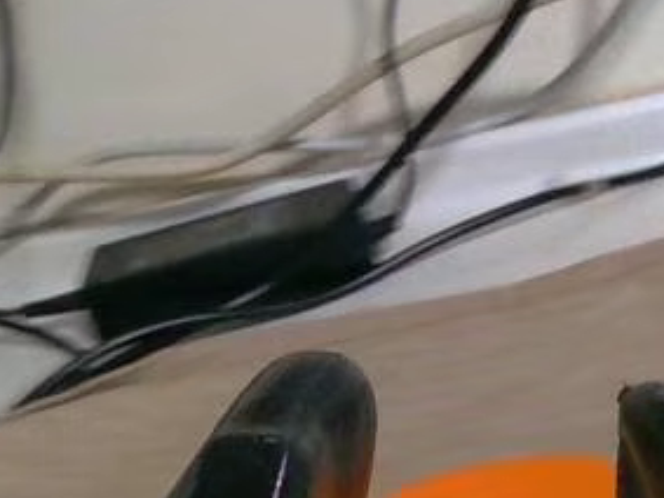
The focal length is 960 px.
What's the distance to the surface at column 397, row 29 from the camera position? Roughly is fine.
0.46 metres
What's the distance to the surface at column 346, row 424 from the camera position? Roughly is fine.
0.09 metres
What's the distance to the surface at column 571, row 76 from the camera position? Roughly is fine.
0.47 metres
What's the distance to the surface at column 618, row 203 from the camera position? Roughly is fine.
0.44 metres
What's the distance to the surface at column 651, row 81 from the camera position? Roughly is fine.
0.47 metres
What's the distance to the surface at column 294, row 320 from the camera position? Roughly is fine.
0.42 metres
